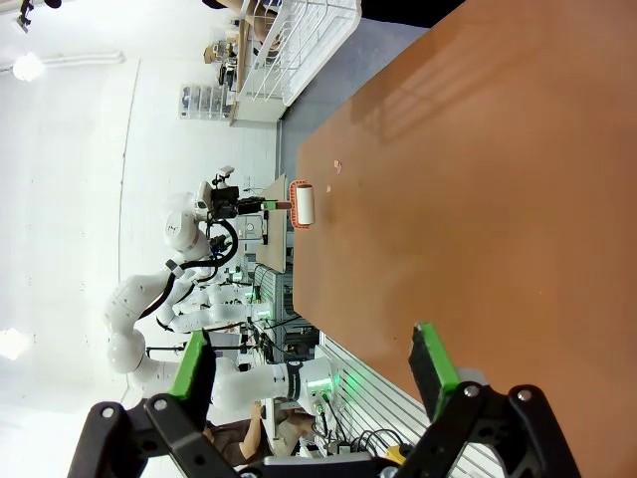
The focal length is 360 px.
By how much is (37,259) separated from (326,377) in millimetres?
3078

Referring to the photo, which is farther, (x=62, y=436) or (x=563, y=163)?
(x=62, y=436)

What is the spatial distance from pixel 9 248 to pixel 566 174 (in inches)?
153.10

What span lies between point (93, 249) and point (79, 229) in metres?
0.235

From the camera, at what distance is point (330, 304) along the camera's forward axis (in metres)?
1.026

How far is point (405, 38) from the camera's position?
1835mm

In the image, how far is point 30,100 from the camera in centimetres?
257.7

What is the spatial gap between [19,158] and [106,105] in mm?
1054

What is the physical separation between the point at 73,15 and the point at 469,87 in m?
3.570

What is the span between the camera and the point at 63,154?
2731mm

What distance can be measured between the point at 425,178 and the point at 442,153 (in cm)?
5.8

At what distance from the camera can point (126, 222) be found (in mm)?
2961

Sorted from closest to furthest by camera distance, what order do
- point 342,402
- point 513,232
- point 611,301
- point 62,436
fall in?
point 611,301, point 513,232, point 342,402, point 62,436

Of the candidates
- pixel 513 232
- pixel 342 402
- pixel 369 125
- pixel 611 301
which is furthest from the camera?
pixel 342 402

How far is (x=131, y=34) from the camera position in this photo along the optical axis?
2.666 m

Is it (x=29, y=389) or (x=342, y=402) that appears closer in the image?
(x=342, y=402)

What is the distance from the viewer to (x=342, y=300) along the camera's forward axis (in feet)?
3.061

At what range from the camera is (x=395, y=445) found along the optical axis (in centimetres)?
71.7

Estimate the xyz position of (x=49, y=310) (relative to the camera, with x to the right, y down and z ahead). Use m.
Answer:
(-2.512, 0.597, 2.653)

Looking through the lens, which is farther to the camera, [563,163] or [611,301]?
[563,163]

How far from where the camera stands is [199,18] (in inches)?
105.55

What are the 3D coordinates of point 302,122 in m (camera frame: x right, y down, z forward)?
(-0.176, -1.262, 3.553)

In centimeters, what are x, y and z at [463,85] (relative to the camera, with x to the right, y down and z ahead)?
(20.9, -23.3, 45.9)
